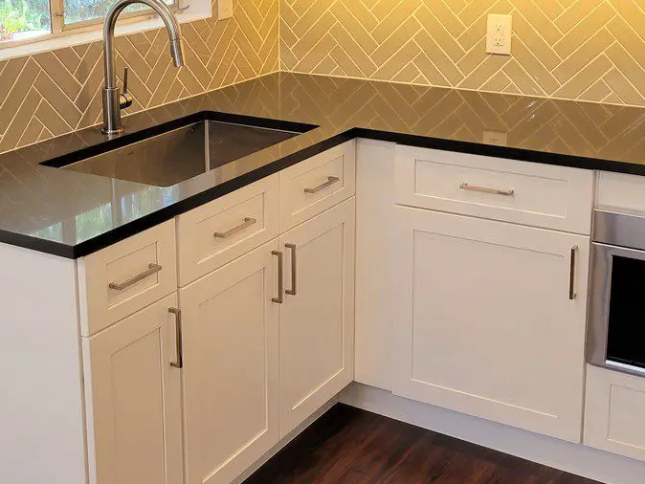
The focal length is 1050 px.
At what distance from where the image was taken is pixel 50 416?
2177 mm

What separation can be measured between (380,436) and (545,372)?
56 cm

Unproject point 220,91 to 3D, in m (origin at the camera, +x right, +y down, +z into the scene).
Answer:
(-0.33, -0.48, 3.33)

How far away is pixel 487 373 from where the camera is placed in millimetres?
2932

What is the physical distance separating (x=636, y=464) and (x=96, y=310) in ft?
5.17

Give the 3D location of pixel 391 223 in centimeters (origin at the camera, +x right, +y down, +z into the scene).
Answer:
(19, -5, 294)

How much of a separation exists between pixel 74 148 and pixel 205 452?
2.71 feet

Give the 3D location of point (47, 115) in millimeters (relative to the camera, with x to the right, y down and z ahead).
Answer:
(-727, -334, 2713)

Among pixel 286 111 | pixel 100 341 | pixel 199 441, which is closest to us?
pixel 100 341

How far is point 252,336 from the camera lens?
2.63 m

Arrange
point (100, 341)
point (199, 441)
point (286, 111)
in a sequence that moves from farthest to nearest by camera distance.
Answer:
point (286, 111) > point (199, 441) > point (100, 341)

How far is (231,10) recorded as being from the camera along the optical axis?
10.9ft

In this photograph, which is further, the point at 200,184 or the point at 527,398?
the point at 527,398

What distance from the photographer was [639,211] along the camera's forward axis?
2597 millimetres

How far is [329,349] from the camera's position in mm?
3009

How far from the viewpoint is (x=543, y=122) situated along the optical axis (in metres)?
2.95

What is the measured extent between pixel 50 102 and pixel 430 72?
1274 mm

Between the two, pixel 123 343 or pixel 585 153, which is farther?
pixel 585 153

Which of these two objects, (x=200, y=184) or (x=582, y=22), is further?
(x=582, y=22)

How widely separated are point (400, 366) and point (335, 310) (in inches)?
10.2

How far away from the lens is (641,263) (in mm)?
2628

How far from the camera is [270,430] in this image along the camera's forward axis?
9.19 feet

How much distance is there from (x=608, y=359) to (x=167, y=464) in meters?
1.14
